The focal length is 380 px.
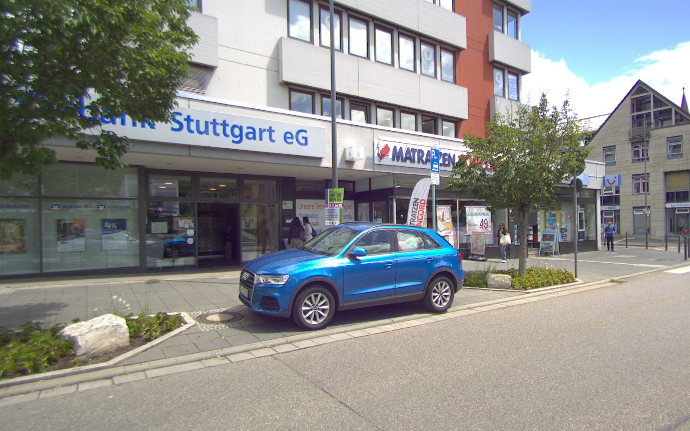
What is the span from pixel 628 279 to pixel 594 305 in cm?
457

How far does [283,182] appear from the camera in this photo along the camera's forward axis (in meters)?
14.2

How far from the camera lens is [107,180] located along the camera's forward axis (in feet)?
35.7

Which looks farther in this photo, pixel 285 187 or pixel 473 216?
pixel 473 216

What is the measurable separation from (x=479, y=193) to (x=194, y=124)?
8284mm

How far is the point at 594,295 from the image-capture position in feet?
27.7

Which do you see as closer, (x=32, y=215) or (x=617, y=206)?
(x=32, y=215)

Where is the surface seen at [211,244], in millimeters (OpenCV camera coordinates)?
(-6211, 1289, 17585)

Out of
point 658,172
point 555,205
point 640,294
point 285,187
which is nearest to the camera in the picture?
point 640,294

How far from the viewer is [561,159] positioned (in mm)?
10766

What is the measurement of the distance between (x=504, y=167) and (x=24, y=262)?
1301cm

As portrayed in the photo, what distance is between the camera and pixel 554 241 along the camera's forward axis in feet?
62.2

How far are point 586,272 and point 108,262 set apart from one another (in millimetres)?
14518

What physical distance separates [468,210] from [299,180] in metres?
7.44

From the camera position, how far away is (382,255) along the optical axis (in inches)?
254

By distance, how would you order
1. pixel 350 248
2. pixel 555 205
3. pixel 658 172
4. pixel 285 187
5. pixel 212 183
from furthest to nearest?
pixel 658 172, pixel 555 205, pixel 212 183, pixel 285 187, pixel 350 248

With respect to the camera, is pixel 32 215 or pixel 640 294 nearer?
pixel 640 294

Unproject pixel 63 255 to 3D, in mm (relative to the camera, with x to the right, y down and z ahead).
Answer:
(-7639, 1035, 10253)

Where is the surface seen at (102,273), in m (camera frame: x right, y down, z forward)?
(-6.17, 1.43, 9.62)

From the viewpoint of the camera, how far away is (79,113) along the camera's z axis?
15.6ft

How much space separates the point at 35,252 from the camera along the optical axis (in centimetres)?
989

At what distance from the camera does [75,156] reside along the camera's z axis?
33.2 feet

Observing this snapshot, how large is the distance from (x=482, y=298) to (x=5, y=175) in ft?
26.0
